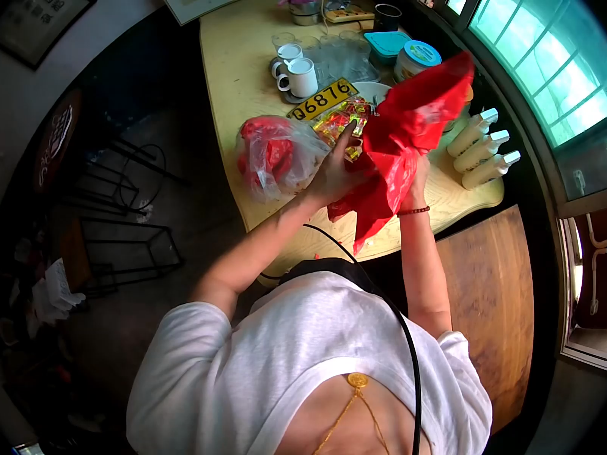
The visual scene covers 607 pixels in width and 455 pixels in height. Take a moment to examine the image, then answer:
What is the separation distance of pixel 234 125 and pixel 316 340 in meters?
0.697

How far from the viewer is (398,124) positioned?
28.8cm

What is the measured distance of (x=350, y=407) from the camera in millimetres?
153

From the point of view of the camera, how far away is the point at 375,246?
1.986 feet

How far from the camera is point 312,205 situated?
334 mm

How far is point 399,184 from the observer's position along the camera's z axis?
0.868 feet

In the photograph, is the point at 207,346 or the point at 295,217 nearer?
the point at 207,346

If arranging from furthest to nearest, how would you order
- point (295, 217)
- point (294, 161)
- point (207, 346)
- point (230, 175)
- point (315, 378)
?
1. point (230, 175)
2. point (294, 161)
3. point (295, 217)
4. point (207, 346)
5. point (315, 378)

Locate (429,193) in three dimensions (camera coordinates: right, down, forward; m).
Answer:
(0.364, -0.098, 0.601)

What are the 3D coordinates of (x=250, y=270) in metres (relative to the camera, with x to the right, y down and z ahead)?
(-0.080, 0.065, 0.345)

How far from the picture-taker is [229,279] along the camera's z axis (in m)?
0.329

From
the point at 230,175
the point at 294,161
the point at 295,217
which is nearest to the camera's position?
the point at 295,217

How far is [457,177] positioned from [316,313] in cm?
62.8

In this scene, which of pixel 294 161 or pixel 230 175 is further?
pixel 230 175

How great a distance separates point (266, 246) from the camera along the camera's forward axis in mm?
346

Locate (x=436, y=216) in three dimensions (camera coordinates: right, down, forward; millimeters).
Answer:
(382, -30, 590)

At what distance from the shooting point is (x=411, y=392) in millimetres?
168

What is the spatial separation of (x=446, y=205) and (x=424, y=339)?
50.1cm

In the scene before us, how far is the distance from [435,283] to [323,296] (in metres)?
0.198

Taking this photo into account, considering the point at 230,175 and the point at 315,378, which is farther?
the point at 230,175

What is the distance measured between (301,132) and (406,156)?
0.940ft

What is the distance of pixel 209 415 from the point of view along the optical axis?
0.125 meters

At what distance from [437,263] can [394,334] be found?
169mm
